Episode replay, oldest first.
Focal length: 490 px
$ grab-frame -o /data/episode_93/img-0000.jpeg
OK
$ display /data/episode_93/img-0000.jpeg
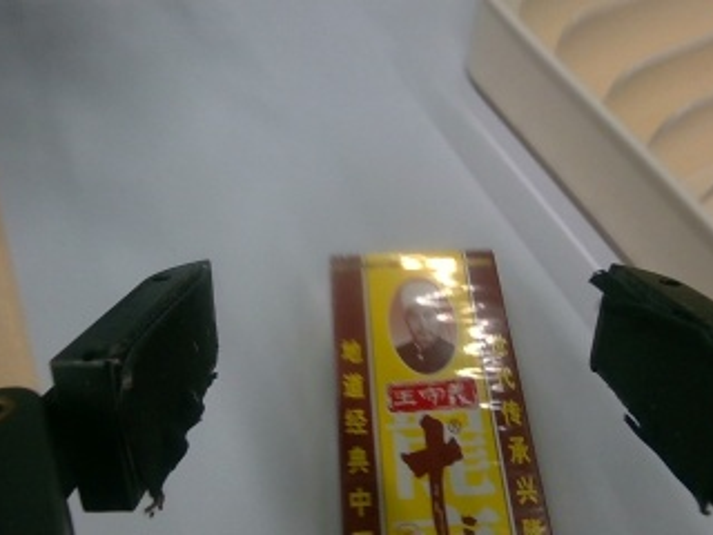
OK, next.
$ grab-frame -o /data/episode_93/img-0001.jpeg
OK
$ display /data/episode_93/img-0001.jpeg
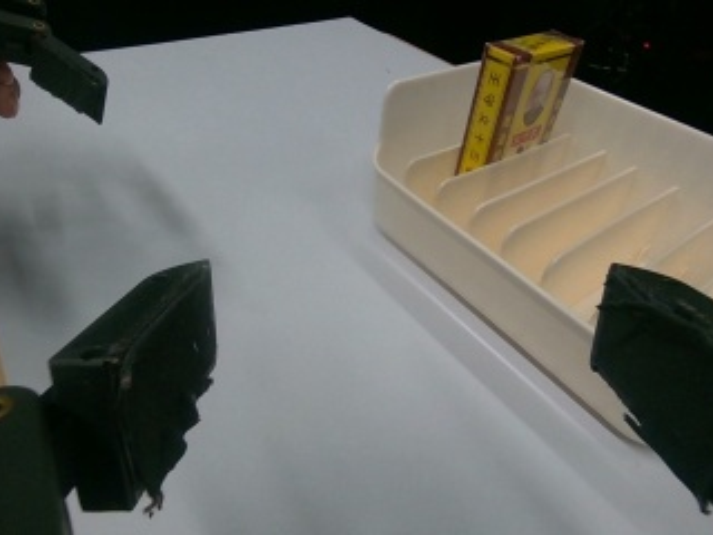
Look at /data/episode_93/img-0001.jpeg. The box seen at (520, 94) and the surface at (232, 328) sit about 199 millimetres from each other.
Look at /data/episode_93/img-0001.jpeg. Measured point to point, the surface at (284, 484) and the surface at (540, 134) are 245 millimetres apart.
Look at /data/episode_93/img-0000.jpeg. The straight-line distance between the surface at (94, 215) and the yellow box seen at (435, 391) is 155 millimetres.
